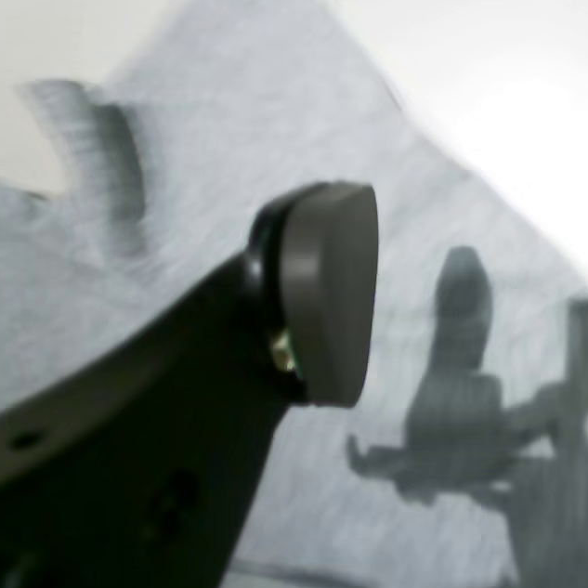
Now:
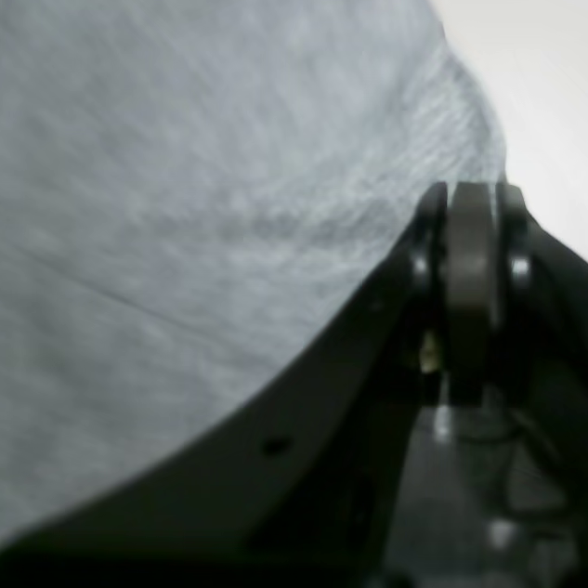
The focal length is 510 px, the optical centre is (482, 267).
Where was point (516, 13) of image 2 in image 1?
[510, 81]
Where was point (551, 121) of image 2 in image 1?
[546, 160]
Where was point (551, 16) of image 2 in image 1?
[537, 78]
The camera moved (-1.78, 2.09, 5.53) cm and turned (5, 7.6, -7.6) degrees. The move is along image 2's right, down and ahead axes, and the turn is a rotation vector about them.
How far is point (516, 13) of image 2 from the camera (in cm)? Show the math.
In image 1: (510, 81)
Lens distortion: small
With the camera's turn undone = (510, 81) rotated by (-5, -7.6, 7.6) degrees = (463, 131)
Disparity in y = 131 - 13 = 118 px
Pixels from centre = 131 - 267 = -136 px
Depth = (focal length * move down - pixels from centre * move ahead) / disparity = (510 * 2.09 - (-136) * 5.53) / 118 = (1065.9 - (-752.08)) / 118 = 1817.98 / 118 = 15.4 cm
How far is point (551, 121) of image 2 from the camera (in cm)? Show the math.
In image 1: (546, 160)
Lens distortion: small
With the camera's turn undone = (546, 160) rotated by (-5, -7.6, 7.6) degrees = (488, 211)
Disparity in y = 211 - 121 = 90 px
Pixels from centre = 211 - 267 = -56 px
Depth = (focal length * move down - pixels from centre * move ahead) / disparity = (510 * 2.09 - (-56) * 5.53) / 90 = (1065.9 - (-309.68)) / 90 = 1375.58 / 90 = 15.3 cm
